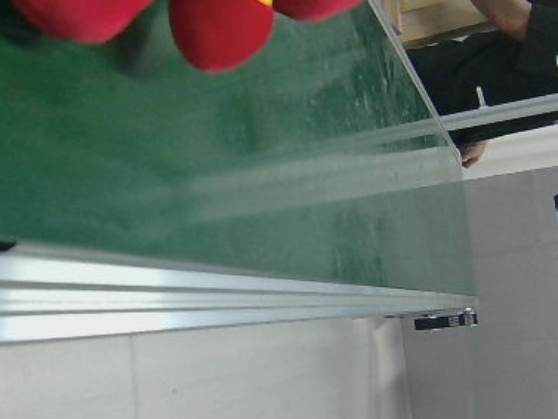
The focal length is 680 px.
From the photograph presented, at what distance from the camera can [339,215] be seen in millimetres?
410

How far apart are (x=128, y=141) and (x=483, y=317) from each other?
1.497m

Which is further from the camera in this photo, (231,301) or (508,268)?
(508,268)

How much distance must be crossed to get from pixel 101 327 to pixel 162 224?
0.041 m

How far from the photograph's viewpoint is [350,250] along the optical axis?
0.423m

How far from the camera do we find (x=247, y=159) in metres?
0.274

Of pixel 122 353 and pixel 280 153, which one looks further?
pixel 122 353

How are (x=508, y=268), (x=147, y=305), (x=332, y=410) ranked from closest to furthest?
(x=147, y=305), (x=332, y=410), (x=508, y=268)

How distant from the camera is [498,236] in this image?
62.14 inches

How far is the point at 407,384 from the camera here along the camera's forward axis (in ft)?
5.306

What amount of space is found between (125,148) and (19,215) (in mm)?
50

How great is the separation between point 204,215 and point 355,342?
3.382 feet

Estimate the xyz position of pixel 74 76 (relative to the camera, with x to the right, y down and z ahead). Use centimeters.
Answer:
(-5.0, -3.3, 16.5)

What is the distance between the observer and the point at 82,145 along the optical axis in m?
0.164

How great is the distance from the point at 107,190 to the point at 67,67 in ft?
0.104

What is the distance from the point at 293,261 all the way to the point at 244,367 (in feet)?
1.493

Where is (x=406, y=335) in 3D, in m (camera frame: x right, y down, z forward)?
(0.298, 0.297, 1.630)

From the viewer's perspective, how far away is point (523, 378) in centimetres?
153.0

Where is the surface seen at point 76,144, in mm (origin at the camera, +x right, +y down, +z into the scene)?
(-49, -16, 162)

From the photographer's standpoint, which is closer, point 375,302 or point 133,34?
point 133,34

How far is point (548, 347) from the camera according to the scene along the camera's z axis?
1517mm

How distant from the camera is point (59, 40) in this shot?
0.531ft

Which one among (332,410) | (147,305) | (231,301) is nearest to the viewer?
(147,305)
